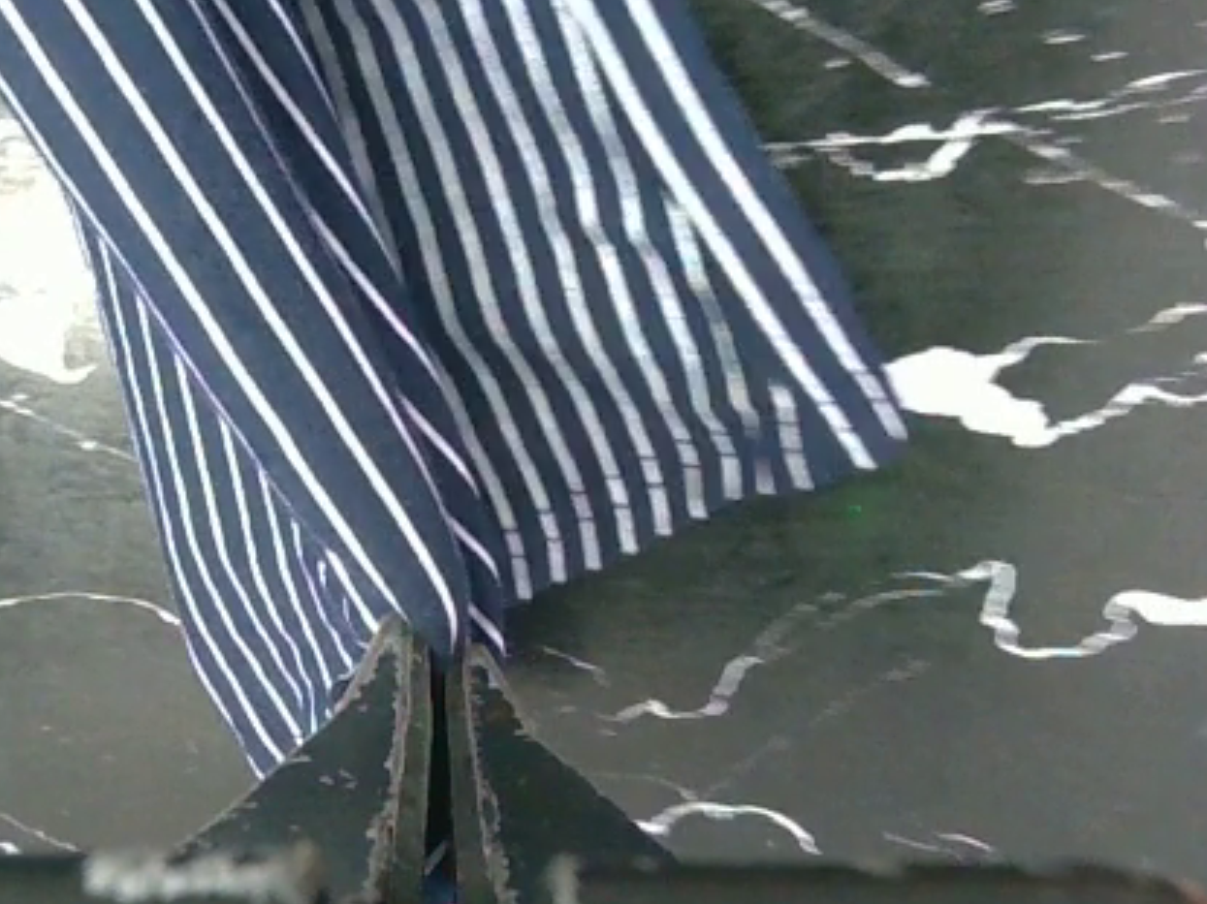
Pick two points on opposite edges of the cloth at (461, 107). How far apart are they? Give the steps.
Physical span ≈ 9.9 cm
Edge pixels: (92, 269), (684, 11)
Apparent span = √((684 - 92)² + (269 - 11)²) = 646 px
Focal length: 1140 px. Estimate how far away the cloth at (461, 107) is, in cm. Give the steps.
Depth = focal length · physical span / apparent span = 1140 · 9.9 / 646 = 17.5 cm
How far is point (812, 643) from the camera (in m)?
0.196
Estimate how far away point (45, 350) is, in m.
0.201
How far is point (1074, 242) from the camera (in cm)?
17.2
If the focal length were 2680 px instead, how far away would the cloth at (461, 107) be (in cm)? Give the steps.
Depth = focal length · physical span / apparent span = 2680 · 9.9 / 646 = 41.1 cm
